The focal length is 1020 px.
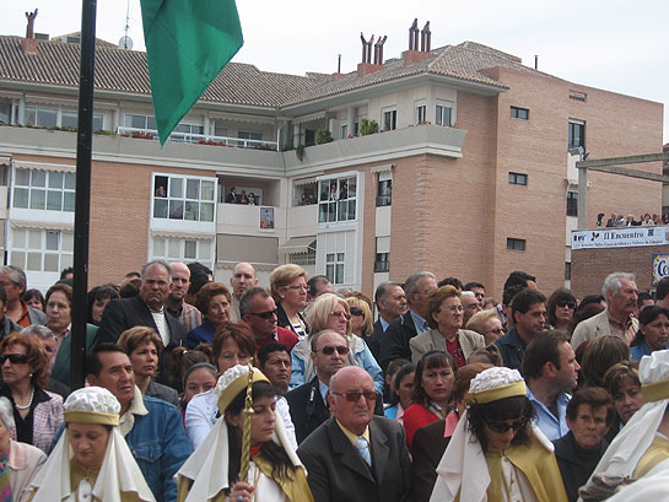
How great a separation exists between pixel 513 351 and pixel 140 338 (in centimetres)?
319

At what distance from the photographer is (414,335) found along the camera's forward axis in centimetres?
904

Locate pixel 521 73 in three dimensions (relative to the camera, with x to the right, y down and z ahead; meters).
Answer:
(8.23, -7.85, 44.85)

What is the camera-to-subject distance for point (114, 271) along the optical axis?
44825mm

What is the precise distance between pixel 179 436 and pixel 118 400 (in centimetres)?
43

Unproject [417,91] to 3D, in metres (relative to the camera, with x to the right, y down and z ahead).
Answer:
(3.53, -6.75, 43.12)

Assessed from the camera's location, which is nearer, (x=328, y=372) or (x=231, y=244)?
(x=328, y=372)

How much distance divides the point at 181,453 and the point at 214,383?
1.11 m

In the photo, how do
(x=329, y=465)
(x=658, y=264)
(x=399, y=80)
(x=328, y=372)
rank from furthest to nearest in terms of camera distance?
(x=399, y=80) → (x=658, y=264) → (x=328, y=372) → (x=329, y=465)

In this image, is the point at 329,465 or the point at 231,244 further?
the point at 231,244

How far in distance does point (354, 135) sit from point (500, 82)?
22.6 feet

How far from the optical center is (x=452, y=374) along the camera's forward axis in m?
6.92

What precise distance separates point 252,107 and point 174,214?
6.77 m

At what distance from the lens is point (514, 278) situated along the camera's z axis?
1086 centimetres

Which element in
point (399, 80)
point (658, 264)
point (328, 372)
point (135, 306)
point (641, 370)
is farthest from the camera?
point (399, 80)

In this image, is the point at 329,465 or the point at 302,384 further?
the point at 302,384

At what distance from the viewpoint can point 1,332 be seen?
8.17 metres

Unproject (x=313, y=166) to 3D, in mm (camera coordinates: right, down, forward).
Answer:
(-971, -3945, 47559)

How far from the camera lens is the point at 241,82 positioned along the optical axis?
51.9 meters

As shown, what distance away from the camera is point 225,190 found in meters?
49.5

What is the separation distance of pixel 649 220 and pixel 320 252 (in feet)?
48.6

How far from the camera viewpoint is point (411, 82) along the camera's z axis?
42876 millimetres

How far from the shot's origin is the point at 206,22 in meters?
6.75
